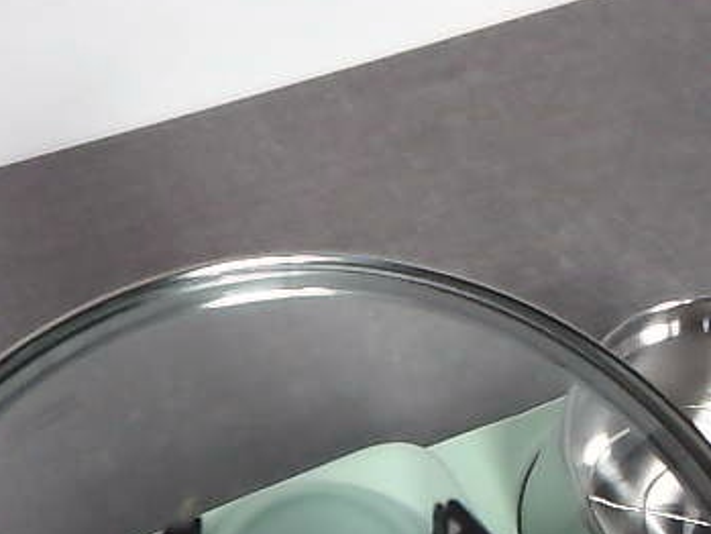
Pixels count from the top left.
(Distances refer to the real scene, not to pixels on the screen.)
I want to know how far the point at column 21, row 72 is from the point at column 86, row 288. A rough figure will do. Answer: ~14 cm
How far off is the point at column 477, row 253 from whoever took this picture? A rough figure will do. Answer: Roughly 59 cm from the viewpoint.
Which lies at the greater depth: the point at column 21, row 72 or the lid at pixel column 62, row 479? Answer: It's the point at column 21, row 72.
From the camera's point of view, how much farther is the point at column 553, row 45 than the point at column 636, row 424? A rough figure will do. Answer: It's 55 cm farther away.
